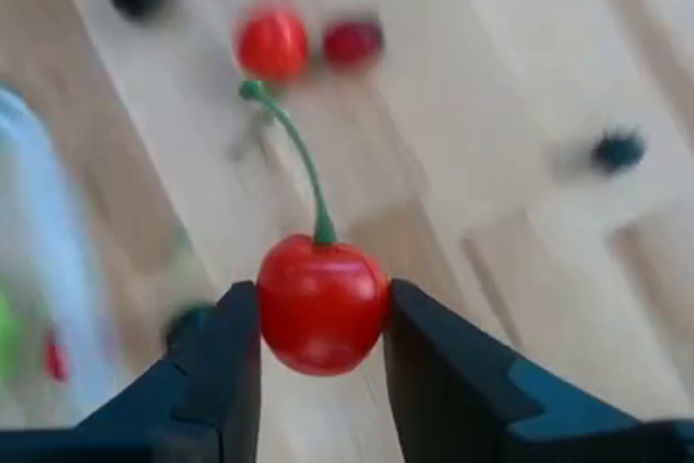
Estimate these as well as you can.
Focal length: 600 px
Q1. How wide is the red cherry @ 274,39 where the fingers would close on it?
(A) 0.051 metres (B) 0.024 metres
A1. (B)

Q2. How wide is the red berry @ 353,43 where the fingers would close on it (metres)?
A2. 0.021 metres

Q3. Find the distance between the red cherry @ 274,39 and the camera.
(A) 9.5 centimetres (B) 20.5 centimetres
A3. (B)

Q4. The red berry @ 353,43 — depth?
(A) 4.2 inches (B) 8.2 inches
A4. (B)

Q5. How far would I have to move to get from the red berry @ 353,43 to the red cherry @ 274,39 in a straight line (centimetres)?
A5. 2.8 centimetres

